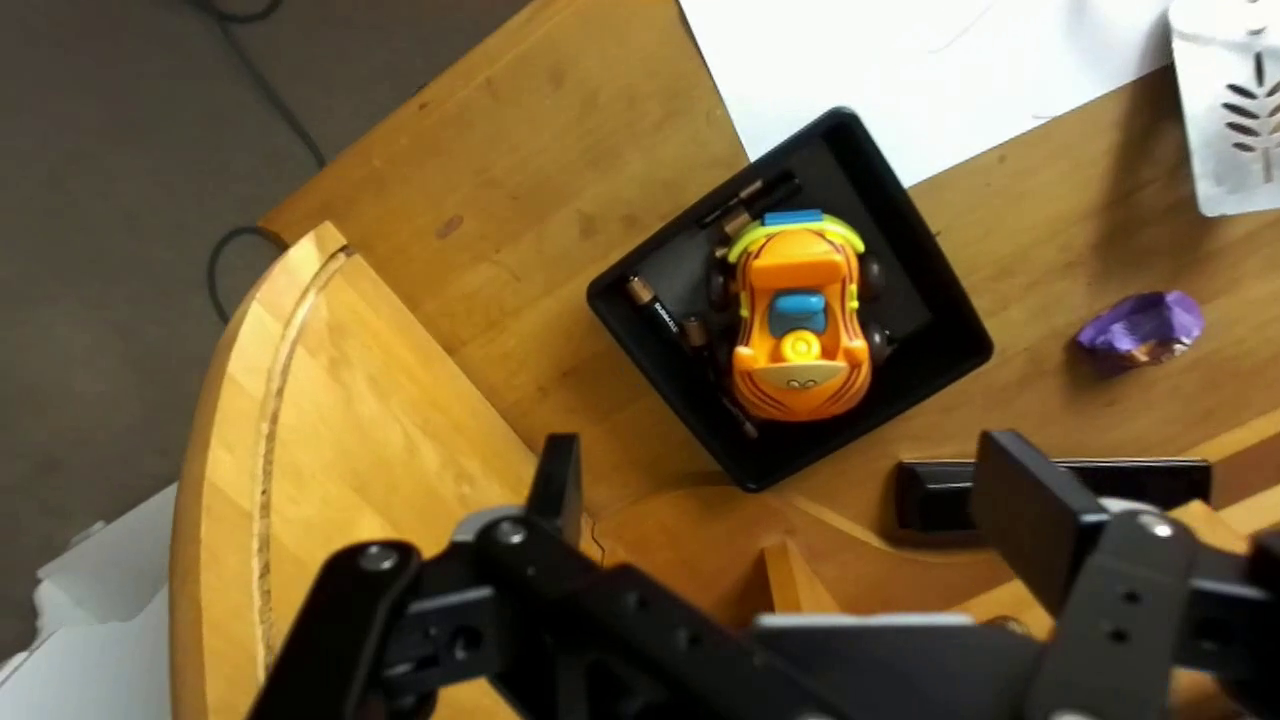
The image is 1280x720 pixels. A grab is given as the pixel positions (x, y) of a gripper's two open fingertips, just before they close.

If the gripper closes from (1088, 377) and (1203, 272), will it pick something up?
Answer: Yes

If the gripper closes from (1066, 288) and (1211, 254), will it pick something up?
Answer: No

